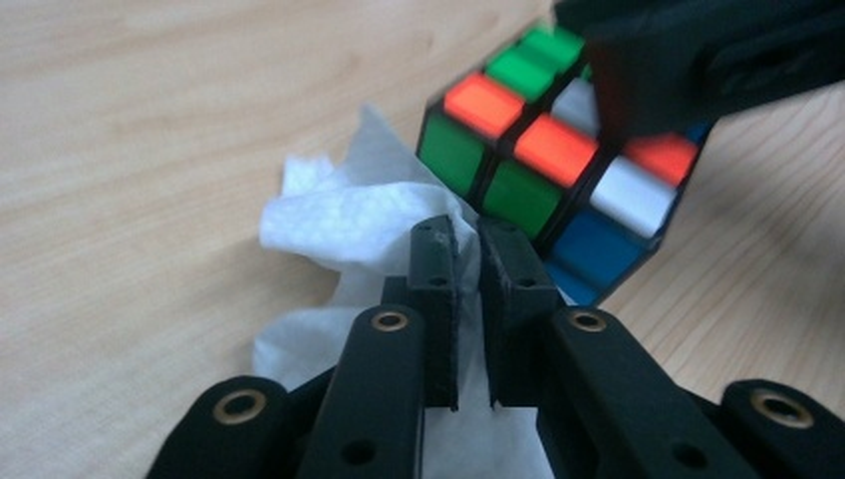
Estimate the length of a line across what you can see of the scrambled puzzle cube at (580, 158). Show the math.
Actual span ≈ 5.6 cm
Edges: (483, 67), (662, 234)
Span in pixels = √((662 - 483)² + (234 - 67)²) = 245 px
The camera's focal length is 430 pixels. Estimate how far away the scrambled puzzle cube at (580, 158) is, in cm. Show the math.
Depth = focal length · actual span / span in pixels = 430 · 5.6 / 245 = 9.8 cm
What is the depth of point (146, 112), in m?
0.151
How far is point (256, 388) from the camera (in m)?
0.060
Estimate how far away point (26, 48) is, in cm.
15.8
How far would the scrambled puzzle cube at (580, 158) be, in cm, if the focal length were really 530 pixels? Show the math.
Depth = focal length · actual span / span in pixels = 530 · 5.6 / 245 = 12.1 cm
